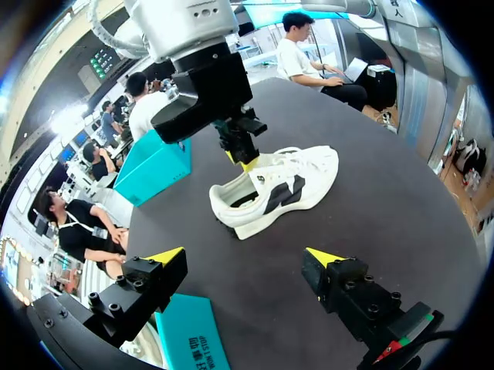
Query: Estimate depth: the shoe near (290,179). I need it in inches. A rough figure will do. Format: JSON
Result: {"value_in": 11}
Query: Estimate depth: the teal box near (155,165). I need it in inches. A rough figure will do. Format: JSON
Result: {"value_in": 19}
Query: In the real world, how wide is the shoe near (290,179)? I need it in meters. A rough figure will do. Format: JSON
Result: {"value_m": 0.12}
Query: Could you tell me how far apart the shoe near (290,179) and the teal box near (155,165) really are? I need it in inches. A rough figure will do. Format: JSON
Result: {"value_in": 17}
